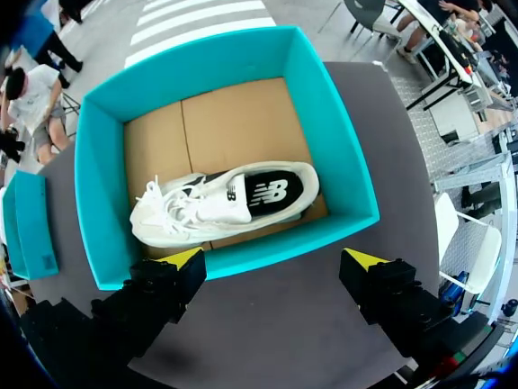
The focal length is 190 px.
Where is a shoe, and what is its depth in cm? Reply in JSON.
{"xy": [195, 209], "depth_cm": 21.2}
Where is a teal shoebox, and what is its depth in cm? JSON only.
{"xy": [236, 58], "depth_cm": 25.6}
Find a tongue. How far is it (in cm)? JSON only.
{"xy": [223, 204], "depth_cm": 20.3}
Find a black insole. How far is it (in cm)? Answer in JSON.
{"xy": [272, 191], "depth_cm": 27.2}
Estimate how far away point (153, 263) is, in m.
0.072
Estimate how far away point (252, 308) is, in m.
0.289
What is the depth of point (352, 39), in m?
1.416
